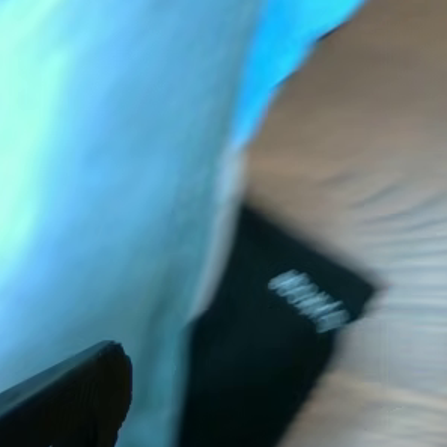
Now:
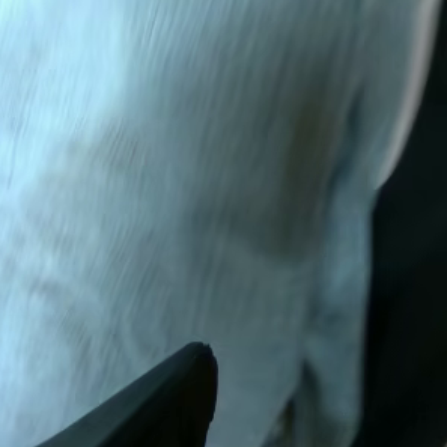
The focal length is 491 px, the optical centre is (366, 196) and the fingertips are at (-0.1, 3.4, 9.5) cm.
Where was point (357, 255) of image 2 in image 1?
[172, 364]
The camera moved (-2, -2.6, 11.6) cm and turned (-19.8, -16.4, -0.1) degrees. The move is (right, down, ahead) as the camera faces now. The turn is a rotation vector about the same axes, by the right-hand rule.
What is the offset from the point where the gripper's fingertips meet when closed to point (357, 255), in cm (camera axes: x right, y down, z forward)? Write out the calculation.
In image 1: (172, 364)
Lens distortion: small
With the camera's turn undone = (172, 364) rotated by (19.8, 16.4, 0.1) degrees = (328, 182)
Shift in y = 182 - 255 = -73 px
Pixels from centre = 182 - 196 = -14 px
Depth = (focal length × move down - pixels from centre × move ahead) / shift = (491 × (-2.6) - (-14) × 11.6) / (-73) = (-1276.6 - (-162.4)) / (-73) = -1114.2 / (-73) = 15.3 cm
Right of the camera = (x - centre x) × depth / focal length = (357 - 366) × 15.3 / 491 = -0.3 cm
Down from the camera = (y - centre y) × depth / focal length = (255 - 196) × 15.3 / 491 = 1.8 cm
From the fingertips = (right, down, depth) - fingertips = (-0.3, 1.8, 15.3) - (-0.1, 3.4, 9.5) = (-0.2, -1.6, 5.8) cm
Would closing now pinch that exact spot? no
